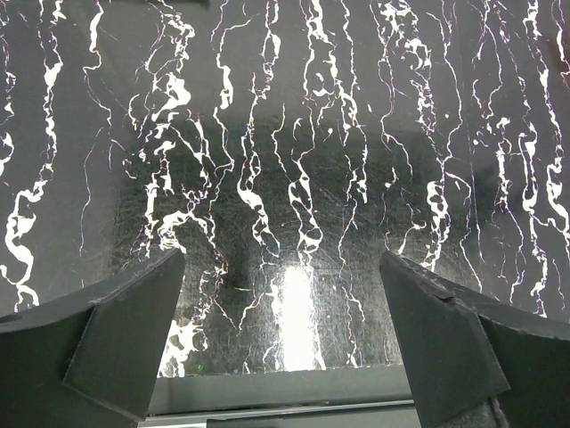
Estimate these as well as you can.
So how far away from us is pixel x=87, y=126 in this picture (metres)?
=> 0.350 metres
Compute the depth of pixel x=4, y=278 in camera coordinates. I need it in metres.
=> 0.313 metres
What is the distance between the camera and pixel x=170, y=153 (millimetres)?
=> 360 millimetres
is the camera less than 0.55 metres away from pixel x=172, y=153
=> Yes
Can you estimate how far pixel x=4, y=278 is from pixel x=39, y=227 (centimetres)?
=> 5.3 centimetres
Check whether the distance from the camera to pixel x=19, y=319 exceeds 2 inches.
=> Yes
